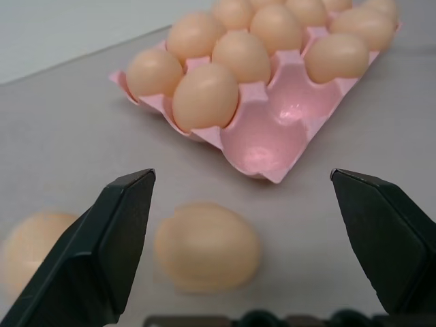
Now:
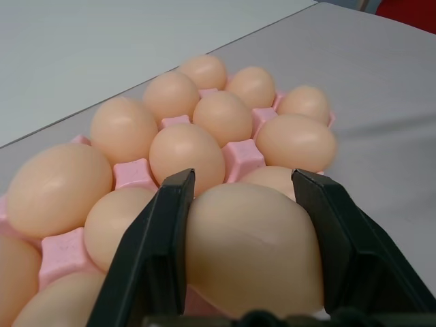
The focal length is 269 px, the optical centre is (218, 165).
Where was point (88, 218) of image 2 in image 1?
[215, 48]
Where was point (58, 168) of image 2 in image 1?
[197, 22]
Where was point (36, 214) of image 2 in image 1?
[184, 47]
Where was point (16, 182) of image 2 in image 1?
[172, 30]
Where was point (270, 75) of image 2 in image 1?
out of view
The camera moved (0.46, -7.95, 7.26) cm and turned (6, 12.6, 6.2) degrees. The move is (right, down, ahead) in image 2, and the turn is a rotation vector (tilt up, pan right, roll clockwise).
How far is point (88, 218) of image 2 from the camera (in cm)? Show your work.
Same point in image 1: (215, 48)
Lens distortion: small
With the camera's turn undone = (215, 48) rotated by (-6, -12.6, -6.2) degrees = (145, 81)
Shift in y = 81 − 218 = -137 px
Pixels from centre = 81 − 165 = -84 px
Depth = (focal length × move down − pixels from centre × move ahead) ÷ shift = (269 × (-7.95) − (-84) × 7.26) ÷ (-137) = (-2138.55 − (-609.84)) ÷ (-137) = -1528.71 ÷ (-137) = 11.2 cm
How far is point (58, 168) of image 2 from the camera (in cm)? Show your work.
Same point in image 1: (197, 22)
Lens distortion: small
With the camera's turn undone = (197, 22) rotated by (-6, -12.6, -6.2) degrees = (124, 57)
Shift in y = 57 − 168 = -111 px
Pixels from centre = 57 − 165 = -108 px
Depth = (focal length × move down − pixels from centre × move ahead) ÷ shift = (269 × (-7.95) − (-108) × 7.26) ÷ (-111) = (-2138.55 − (-784.08)) ÷ (-111) = -1354.47 ÷ (-111) = 12.2 cm
